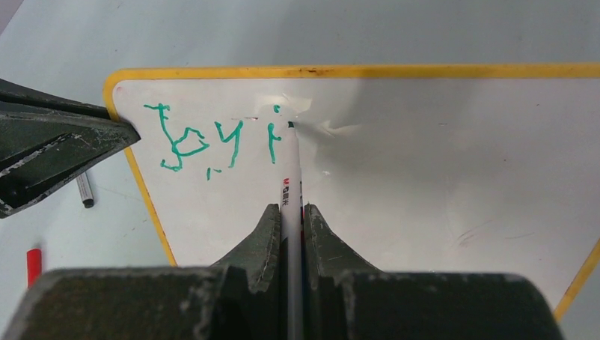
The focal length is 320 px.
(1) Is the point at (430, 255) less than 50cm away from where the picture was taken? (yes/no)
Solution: Yes.
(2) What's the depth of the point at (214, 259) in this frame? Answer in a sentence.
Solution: I'd estimate 25.2cm.
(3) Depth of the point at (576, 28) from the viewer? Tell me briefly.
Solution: Close to 33.0cm.
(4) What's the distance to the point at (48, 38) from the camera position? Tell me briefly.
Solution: Depth: 44.5cm.
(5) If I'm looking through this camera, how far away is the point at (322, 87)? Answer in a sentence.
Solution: Its depth is about 16.7cm.
